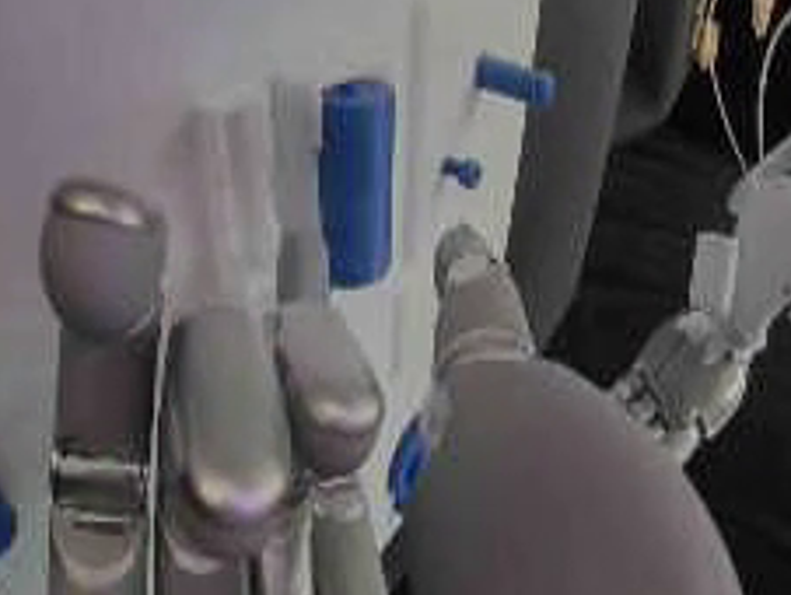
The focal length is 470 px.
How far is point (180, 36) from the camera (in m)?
0.114
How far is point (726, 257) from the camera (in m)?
0.289
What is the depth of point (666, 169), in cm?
215.1
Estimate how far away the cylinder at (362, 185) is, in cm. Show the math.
True span ≈ 2.4 cm
Edge pixels: (320, 185), (390, 185)
Span in pixels = 390 - 320 = 70 px
Distance = focal length × true span / span in pixels = 470 × 2.4 / 70 = 16.1 cm
